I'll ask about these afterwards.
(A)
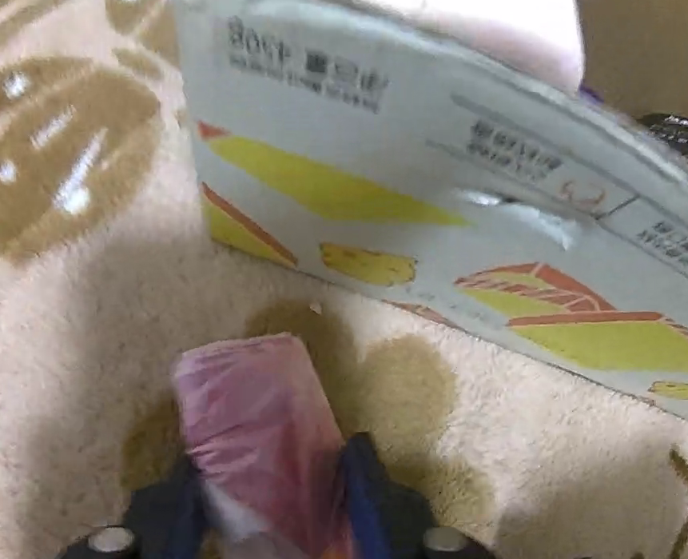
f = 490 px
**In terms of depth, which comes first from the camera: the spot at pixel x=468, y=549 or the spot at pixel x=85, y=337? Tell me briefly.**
The spot at pixel x=468, y=549, I think.

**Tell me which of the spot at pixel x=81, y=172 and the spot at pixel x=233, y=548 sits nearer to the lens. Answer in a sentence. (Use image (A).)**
The spot at pixel x=233, y=548 is closest.

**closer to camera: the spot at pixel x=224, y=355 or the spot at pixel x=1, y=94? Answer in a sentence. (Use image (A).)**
The spot at pixel x=224, y=355 is nearer.

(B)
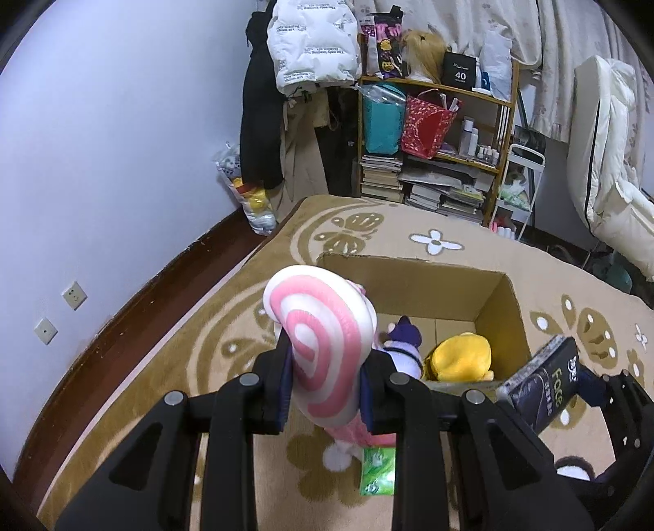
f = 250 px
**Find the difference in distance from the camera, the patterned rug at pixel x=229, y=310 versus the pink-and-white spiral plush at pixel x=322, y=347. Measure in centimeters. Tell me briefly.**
Looks like 30.4 cm.

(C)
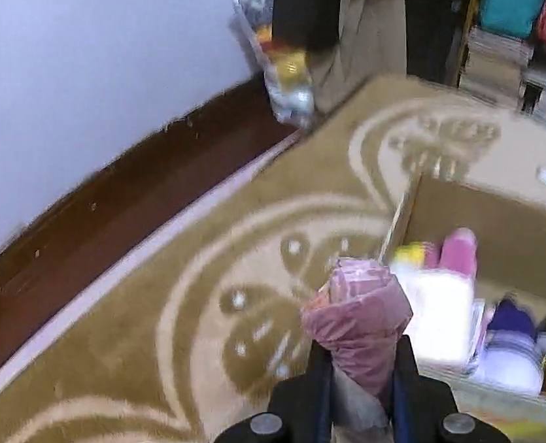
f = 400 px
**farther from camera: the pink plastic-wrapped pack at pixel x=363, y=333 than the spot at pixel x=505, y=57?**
no

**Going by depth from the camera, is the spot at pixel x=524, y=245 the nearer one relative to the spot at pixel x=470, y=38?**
yes

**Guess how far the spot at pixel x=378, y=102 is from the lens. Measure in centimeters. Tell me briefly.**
Estimated at 59.0 cm.

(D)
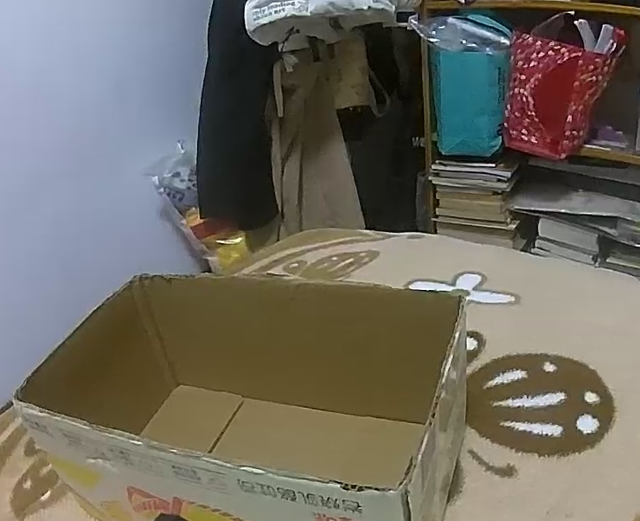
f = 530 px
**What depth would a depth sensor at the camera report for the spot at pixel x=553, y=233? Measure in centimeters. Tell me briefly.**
Somewhere near 116.1 cm.

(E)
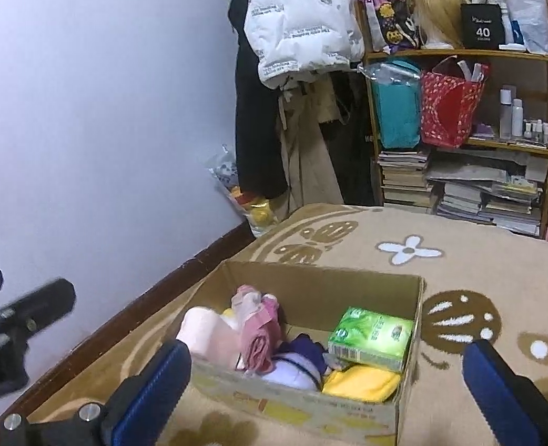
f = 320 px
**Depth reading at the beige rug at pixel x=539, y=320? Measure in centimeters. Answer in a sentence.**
Its depth is about 30.2 cm.

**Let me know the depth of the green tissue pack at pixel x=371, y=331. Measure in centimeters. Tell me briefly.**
About 29.0 cm.

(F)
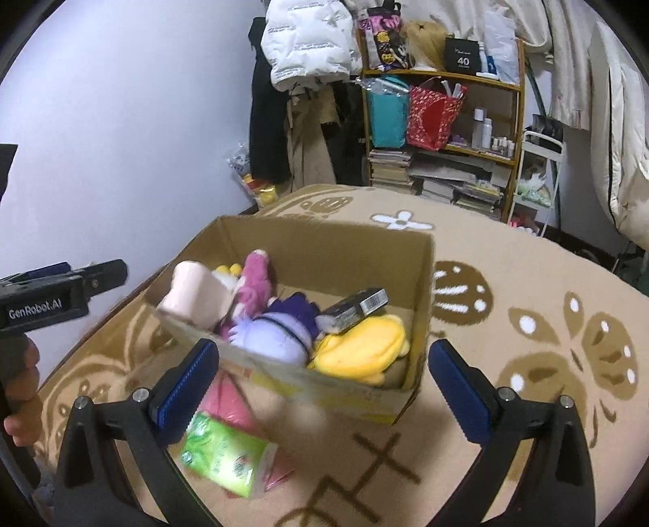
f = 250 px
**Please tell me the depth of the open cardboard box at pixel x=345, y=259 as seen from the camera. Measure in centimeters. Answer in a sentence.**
I'd say 26.6 cm.

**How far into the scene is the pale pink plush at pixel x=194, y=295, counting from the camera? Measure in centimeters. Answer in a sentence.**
It's roughly 19.7 cm from the lens.

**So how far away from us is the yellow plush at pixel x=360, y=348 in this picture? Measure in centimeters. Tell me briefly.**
About 19.6 cm from the camera.

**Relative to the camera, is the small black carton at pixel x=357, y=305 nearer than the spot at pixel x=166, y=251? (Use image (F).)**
yes

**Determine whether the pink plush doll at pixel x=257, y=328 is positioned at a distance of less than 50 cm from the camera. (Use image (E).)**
yes

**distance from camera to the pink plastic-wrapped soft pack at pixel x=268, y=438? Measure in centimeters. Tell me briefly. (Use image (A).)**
Roughly 10.4 cm from the viewpoint.

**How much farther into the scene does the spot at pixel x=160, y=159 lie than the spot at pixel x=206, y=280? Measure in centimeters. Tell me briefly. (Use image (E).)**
Looks like 85.2 cm.

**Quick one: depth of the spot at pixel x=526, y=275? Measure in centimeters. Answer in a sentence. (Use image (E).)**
The spot at pixel x=526, y=275 sits about 38.1 cm away.

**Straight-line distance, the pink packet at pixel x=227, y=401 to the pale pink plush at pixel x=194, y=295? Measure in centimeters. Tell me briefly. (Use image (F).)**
11.0 cm or so.

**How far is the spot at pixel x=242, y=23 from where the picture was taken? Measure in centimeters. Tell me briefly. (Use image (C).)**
Looks like 109.2 cm.

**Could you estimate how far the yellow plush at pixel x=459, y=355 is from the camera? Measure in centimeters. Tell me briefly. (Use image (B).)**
Roughly 25.4 cm.

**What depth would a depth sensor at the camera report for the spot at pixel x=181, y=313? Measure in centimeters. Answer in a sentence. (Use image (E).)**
I'd estimate 34.8 cm.

